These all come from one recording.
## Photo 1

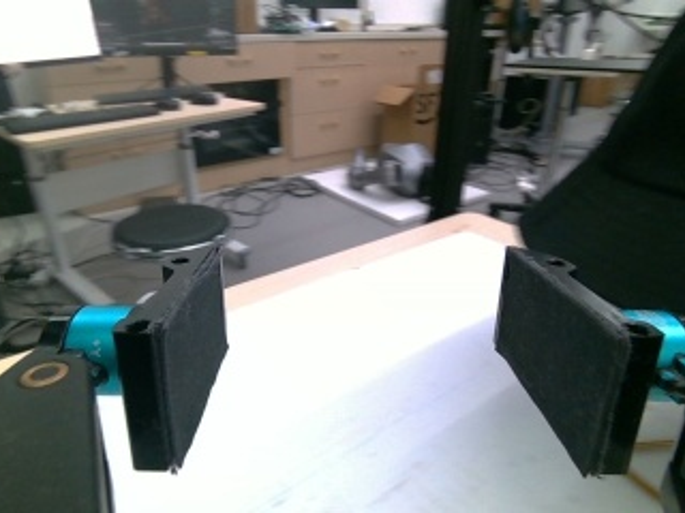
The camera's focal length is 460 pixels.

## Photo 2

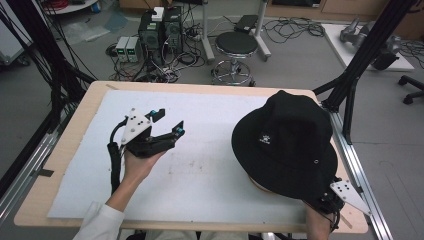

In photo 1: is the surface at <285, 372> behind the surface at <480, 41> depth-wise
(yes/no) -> No
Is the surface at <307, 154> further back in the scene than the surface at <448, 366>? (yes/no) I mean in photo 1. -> Yes
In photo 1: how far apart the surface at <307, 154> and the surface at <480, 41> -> 1.857 meters
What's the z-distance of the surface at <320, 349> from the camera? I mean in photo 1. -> 0.427 meters
